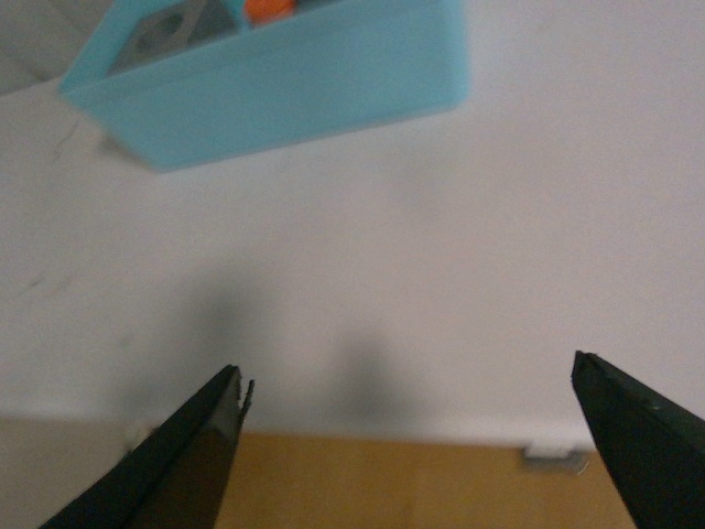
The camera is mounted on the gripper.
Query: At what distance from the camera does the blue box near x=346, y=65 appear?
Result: Around 287 mm
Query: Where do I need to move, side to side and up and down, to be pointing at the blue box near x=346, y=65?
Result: 13 mm to the left and 42 mm up
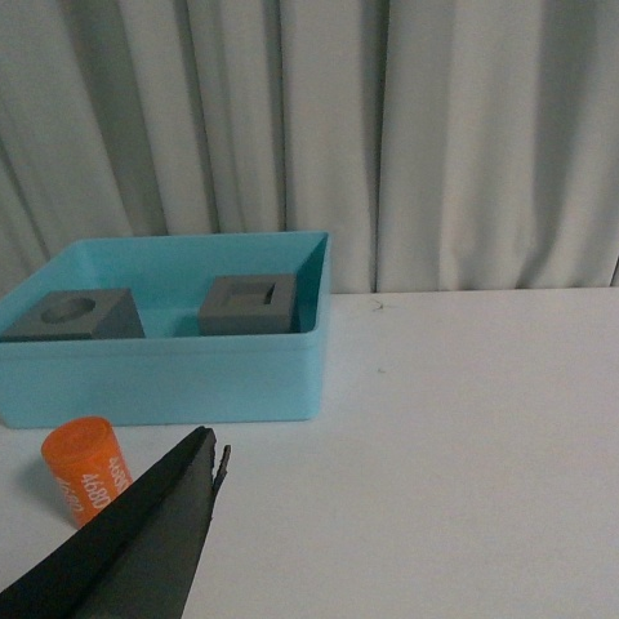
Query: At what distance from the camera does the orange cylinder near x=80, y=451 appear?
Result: Around 348 mm
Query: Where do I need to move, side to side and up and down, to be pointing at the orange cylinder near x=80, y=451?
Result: 200 mm to the left and 186 mm down
